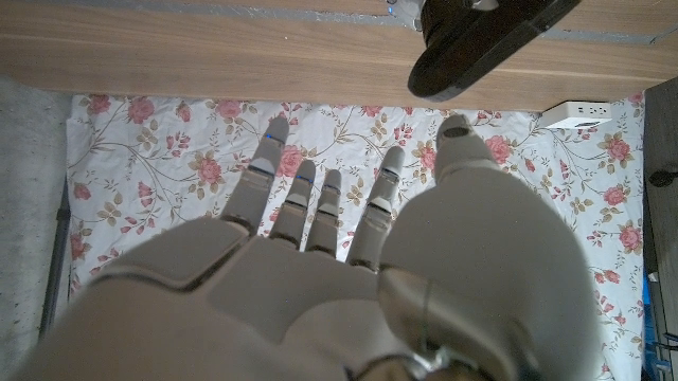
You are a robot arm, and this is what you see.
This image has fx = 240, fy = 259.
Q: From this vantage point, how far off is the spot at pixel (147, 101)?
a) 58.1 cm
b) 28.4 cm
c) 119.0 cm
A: a
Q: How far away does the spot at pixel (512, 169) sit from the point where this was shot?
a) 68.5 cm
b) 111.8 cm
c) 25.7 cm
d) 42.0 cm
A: a
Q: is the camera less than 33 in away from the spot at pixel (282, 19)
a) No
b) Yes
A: b
